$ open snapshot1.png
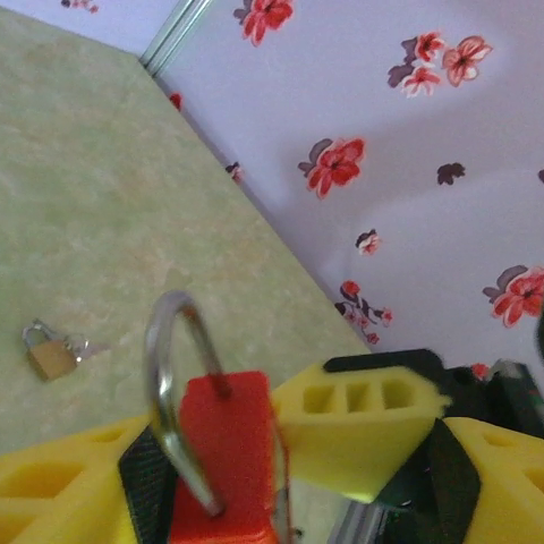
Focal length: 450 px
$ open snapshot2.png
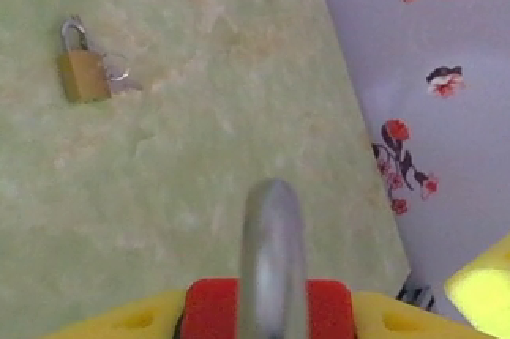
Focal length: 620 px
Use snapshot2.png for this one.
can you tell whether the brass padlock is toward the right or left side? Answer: left
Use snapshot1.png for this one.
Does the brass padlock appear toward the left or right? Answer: left
